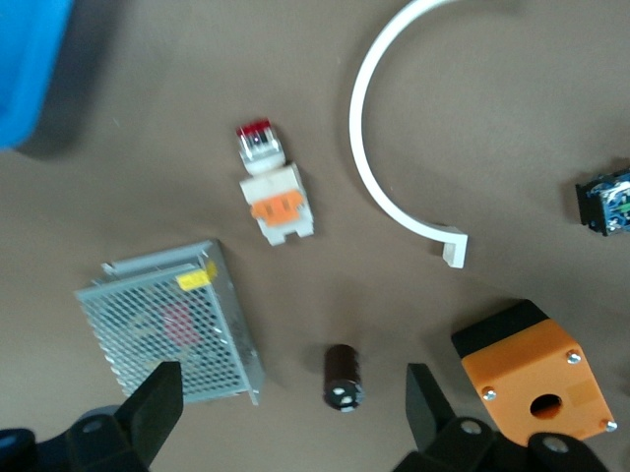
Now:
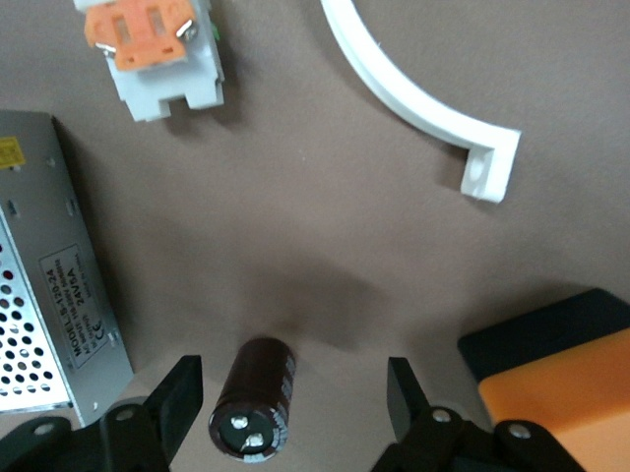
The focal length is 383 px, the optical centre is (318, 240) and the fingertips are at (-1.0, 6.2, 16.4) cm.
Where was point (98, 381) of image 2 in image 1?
[254, 377]
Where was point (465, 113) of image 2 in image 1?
[438, 229]
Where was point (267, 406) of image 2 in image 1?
[351, 381]
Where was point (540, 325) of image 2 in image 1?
[495, 324]
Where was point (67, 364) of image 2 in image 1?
[245, 370]
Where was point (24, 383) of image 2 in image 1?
[224, 381]
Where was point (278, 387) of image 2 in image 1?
[354, 371]
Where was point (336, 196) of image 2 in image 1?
[373, 266]
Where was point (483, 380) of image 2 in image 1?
[464, 357]
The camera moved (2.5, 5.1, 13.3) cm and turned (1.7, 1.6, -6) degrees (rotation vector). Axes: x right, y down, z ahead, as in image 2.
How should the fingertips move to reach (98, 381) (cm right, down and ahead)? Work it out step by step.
In image 1: (254, 377)
Lens distortion: small
With the camera's turn undone = (254, 377) rotated by (-1.7, -1.6, 6) degrees = (227, 383)
Parallax in x = 227 - 98 = 129 px
Pixels from centre = 227 - 318 = -91 px
Depth = (focal length · move right - pixels from centre · move ahead) / parallax = (383 · 2.5 - (-91) · 13.3) / 129 = (957.5 - (-1210.3)) / 129 = 2167.8 / 129 = 16.8 cm
Right of the camera = (x - centre x) · depth / focal length = (98 - 318) · 16.8 / 383 = -9.7 cm
Down from the camera = (y - centre y) · depth / focal length = (381 - 240) · 16.8 / 383 = 6.2 cm
From the fingertips = (right, down, depth) - fingertips = (-9.7, 6.2, 16.8) - (-1.0, 6.2, 16.4) = (-8.7, 0.0, 0.4) cm
Is that point where the fingertips would close? no
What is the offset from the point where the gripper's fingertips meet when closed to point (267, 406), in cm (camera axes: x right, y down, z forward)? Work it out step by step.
In image 1: (351, 381)
Lens distortion: small
With the camera's turn undone = (351, 381) rotated by (-1.7, -1.6, 6) degrees = (325, 396)
Parallax in x = 325 - 267 = 58 px
Pixels from centre = 325 - 318 = 7 px
Depth = (focal length · move right - pixels from centre · move ahead) / parallax = (383 · 2.5 - 7 · 13.3) / 58 = (957.5 - 93.1) / 58 = 864.4 / 58 = 14.9 cm
Right of the camera = (x - centre x) · depth / focal length = (267 - 318) · 14.9 / 383 = -2.0 cm
Down from the camera = (y - centre y) · depth / focal length = (406 - 240) · 14.9 / 383 = 6.5 cm
From the fingertips = (right, down, depth) - fingertips = (-2.0, 6.5, 14.9) - (-1.0, 6.2, 16.4) = (-1.0, 0.3, -1.5) cm
Is that point where the fingertips would close? yes
